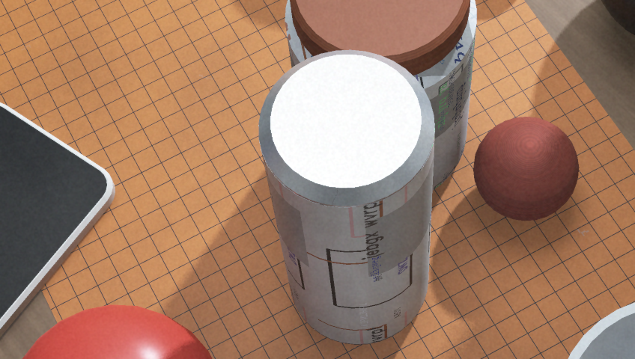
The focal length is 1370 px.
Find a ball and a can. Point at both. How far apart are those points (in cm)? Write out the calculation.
Ball: at (526, 168), depth ≈ 50.4 cm
Can: at (351, 191), depth ≈ 39.9 cm
Difference in the image plane ≈ 6.7 cm
Depth difference = 50.4 − 39.9 = 10.5 cm
Distance = √(difference in the image plane² + depth difference²) = √(6.7² + 10.5²) = 12.5 cm
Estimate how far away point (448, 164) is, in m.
0.53
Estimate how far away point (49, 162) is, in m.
0.55
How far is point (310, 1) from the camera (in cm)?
45.3
